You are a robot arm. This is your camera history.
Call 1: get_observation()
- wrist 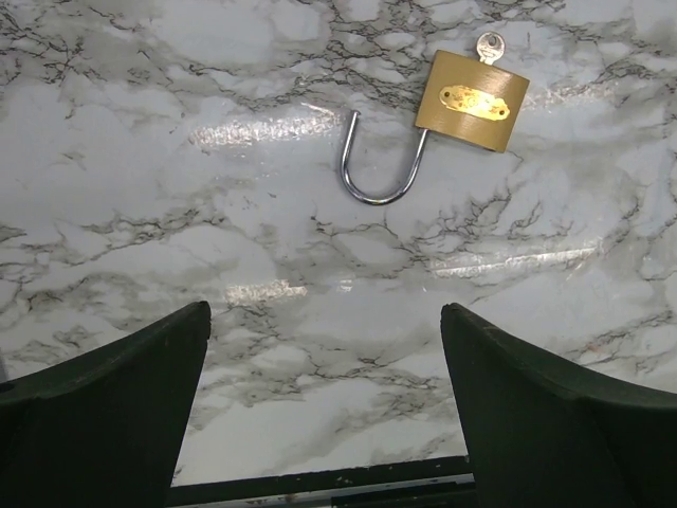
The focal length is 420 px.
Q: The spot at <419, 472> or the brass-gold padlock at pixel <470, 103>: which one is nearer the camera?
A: the brass-gold padlock at pixel <470, 103>
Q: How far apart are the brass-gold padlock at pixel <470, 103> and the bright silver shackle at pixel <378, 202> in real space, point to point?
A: 0.089 meters
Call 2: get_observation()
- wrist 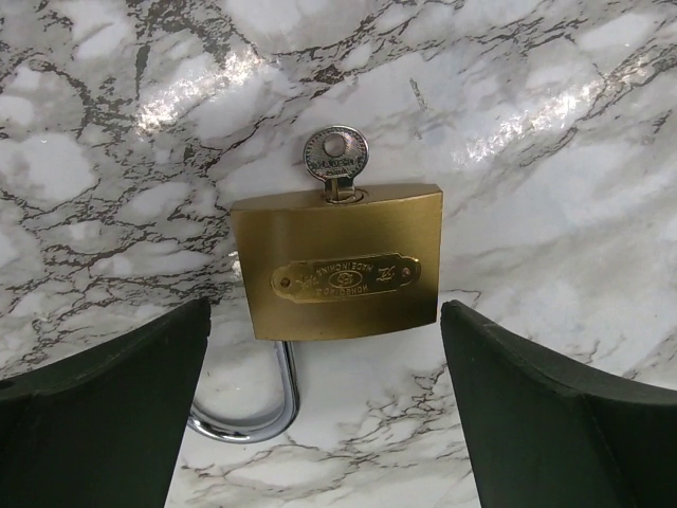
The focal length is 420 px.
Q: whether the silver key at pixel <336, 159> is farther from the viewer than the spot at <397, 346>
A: no
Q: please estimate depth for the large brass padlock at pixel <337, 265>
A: 0.133 meters
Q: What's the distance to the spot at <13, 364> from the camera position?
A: 0.162 meters
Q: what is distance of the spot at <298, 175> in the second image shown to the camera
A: 0.137 meters
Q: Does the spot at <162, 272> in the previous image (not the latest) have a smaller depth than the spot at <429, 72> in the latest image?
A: no
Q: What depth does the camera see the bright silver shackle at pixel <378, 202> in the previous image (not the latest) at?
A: 0.298 meters
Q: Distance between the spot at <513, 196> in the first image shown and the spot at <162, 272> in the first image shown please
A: 0.267 meters
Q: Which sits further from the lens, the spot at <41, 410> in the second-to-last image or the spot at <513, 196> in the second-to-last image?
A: the spot at <513, 196> in the second-to-last image
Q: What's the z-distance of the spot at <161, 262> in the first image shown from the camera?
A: 0.304 meters
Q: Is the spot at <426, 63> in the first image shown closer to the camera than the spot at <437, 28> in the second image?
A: no
